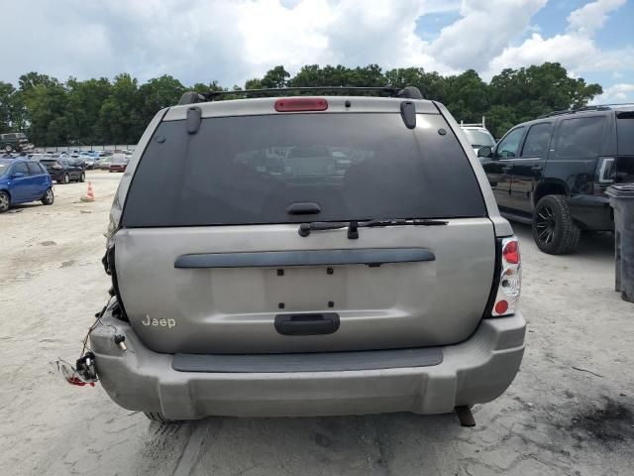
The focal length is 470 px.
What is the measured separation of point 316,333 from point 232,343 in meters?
0.40

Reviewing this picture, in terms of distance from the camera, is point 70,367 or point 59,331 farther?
point 59,331

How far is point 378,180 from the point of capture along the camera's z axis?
7.59 ft

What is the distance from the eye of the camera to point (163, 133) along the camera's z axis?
249cm

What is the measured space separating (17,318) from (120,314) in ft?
11.9

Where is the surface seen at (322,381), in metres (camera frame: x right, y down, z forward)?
(0.02, 0.63, 2.09)

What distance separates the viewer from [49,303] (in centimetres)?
564

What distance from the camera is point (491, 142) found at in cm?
1545

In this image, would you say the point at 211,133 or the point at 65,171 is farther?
the point at 65,171

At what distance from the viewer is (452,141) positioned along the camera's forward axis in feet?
8.08

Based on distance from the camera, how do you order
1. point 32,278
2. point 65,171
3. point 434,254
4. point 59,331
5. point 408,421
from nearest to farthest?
point 434,254, point 408,421, point 59,331, point 32,278, point 65,171

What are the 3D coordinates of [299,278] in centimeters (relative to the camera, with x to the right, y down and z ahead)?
(-8, 19, 218)

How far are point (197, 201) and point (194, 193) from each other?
0.16ft

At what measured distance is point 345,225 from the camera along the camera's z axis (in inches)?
85.0

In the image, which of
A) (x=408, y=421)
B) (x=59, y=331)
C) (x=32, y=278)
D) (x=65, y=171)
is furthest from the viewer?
(x=65, y=171)

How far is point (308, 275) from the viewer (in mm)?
2178

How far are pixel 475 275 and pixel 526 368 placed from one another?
77.0 inches

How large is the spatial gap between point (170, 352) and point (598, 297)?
4.98 m

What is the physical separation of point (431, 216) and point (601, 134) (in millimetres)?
5412

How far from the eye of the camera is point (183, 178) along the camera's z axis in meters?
2.33

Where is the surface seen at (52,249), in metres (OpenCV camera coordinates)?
(-5.11, 0.22, 9.11)

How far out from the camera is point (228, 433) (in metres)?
2.92

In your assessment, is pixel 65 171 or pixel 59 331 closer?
pixel 59 331
